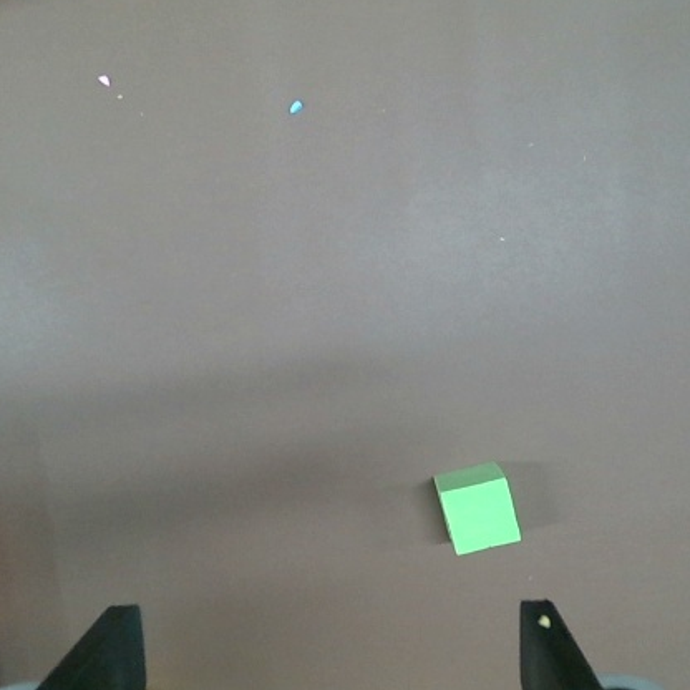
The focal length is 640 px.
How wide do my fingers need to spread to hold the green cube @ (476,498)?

5.9 cm

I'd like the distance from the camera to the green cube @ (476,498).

56.2 cm

